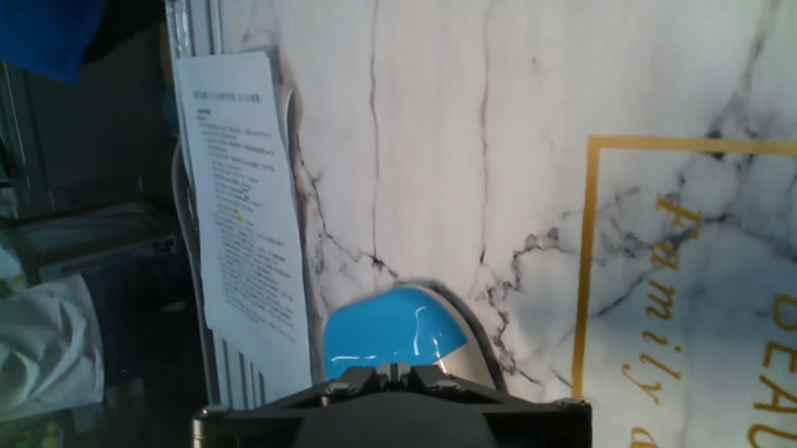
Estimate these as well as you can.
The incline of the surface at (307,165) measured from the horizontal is 0°.
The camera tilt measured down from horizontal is 39°.
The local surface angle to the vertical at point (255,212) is 88°.
